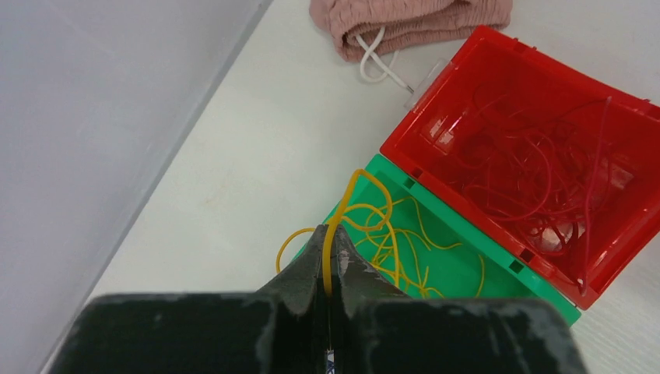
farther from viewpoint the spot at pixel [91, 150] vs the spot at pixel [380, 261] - The spot at pixel [91, 150].
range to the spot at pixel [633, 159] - 23.7 cm.
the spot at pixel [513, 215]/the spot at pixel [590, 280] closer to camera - The spot at pixel [590, 280].
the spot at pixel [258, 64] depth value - 41.6 cm.
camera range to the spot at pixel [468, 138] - 30.5 cm.
